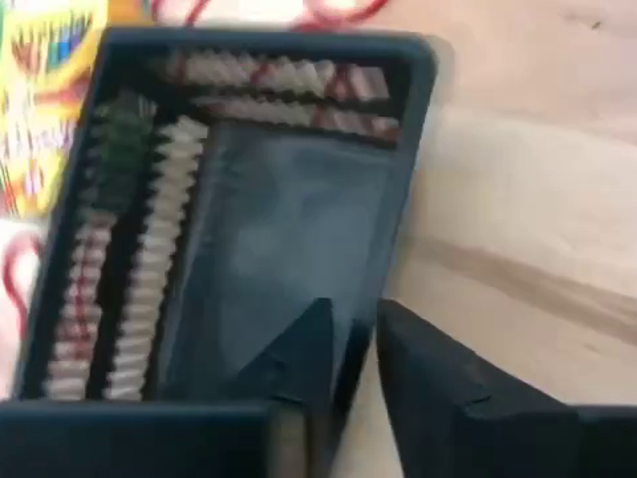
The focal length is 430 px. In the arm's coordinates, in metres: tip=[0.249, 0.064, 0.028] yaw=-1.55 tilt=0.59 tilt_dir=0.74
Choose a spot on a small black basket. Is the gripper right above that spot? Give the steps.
Small black basket: pixel (242, 163)
Going straight down, the gripper lands at: (402, 305)
Offset right in the image ≈ -0.060 m
Offset up in the image ≈ 0.053 m
Image right, in the arm's axes = (cos(yaw), sin(yaw)) = (cos(-1.55), sin(-1.55)) = (0.021, -1.000)
Image up, in the arm's axes = (-sin(yaw), cos(yaw)) = (1.000, 0.021)
Move = offset right * image right + offset up * image up = -0.060 * (0.021, -1.000) + 0.053 * (1.000, 0.021) = (0.052, 0.061) m
New position = tip + move = (0.249, 0.064) + (0.052, 0.061) = (0.301, 0.125) m
Distance to move = sqrt(0.052^2 + 0.061^2) = 0.080 m
Lined up (within 0.02 m)? 0.080 >= 0.02, so no
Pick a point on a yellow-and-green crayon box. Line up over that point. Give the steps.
Yellow-and-green crayon box: pixel (51, 39)
Going straight down, the gripper lands at: (402, 305)
Offset right in the image ≈ -0.151 m
Offset up in the image ≈ 0.115 m
Image right, in the arm's axes = (cos(yaw), sin(yaw)) = (cos(-1.55), sin(-1.55)) = (0.021, -1.000)
Image up, in the arm's axes = (-sin(yaw), cos(yaw)) = (1.000, 0.021)
Move = offset right * image right + offset up * image up = -0.151 * (0.021, -1.000) + 0.115 * (1.000, 0.021) = (0.112, 0.153) m
New position = tip + move = (0.249, 0.064) + (0.112, 0.153) = (0.361, 0.217) m
Distance to move = sqrt(0.112^2 + 0.153^2) = 0.190 m
Lined up before moving (within 0.02 m)? 0.190 >= 0.02, so no
